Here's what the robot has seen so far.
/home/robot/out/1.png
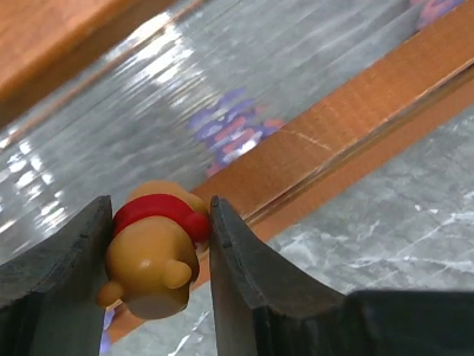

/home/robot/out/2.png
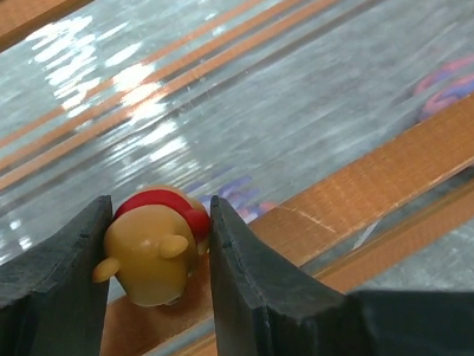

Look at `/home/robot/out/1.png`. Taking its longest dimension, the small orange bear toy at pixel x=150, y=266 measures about 1.7 inches.
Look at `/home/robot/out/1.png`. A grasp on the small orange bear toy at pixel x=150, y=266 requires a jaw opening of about 1.0 inches.
